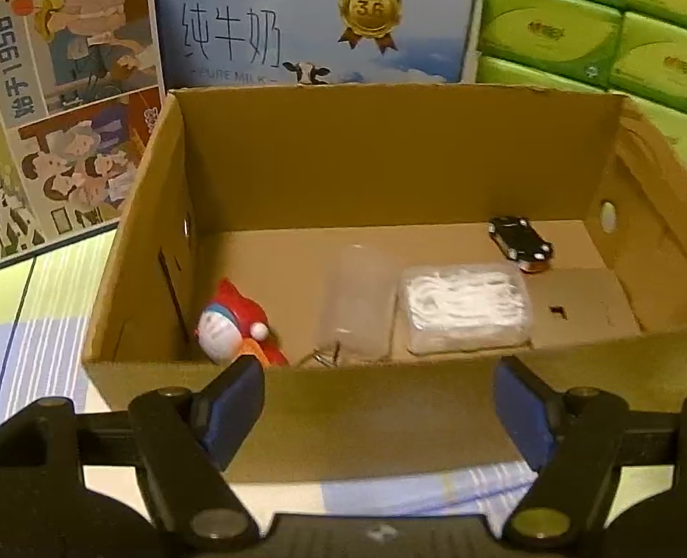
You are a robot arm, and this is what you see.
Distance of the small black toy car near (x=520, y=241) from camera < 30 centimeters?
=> No.
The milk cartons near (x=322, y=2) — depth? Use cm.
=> Around 35.6 centimeters.
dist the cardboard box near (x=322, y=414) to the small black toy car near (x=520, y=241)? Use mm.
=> 242 millimeters or so.
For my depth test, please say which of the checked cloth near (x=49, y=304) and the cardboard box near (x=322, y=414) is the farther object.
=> It would be the checked cloth.
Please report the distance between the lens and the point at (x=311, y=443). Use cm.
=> Its depth is about 24.9 centimeters.
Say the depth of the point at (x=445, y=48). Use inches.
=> Roughly 14.1 inches.
